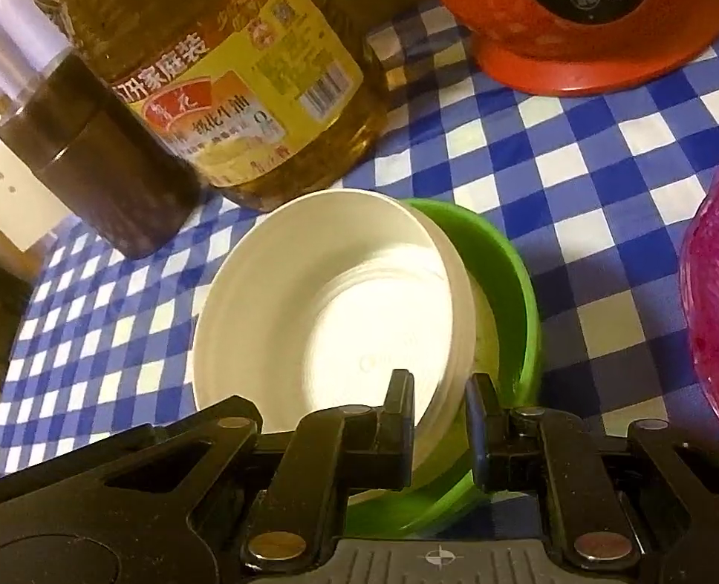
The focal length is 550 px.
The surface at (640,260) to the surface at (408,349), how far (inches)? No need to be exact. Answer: 5 in.
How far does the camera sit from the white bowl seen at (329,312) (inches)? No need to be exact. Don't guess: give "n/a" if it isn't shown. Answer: 9 in.
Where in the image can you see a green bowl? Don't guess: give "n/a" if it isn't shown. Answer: (507,288)
